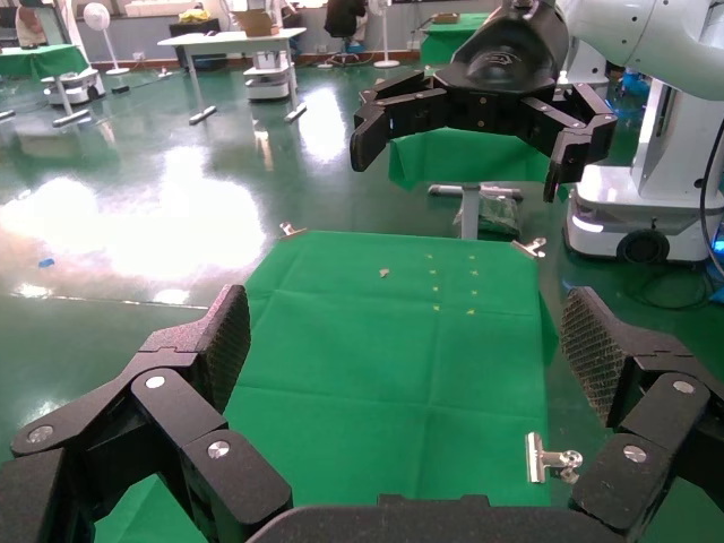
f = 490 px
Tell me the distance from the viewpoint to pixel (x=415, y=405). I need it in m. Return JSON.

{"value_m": 0.696}

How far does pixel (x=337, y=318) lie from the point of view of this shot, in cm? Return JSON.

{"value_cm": 85.6}

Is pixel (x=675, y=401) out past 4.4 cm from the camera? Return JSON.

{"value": true}

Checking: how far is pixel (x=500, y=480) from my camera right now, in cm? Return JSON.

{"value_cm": 59.5}

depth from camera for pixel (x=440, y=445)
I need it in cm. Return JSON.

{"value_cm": 64.0}

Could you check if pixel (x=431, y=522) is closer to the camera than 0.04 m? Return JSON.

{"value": false}

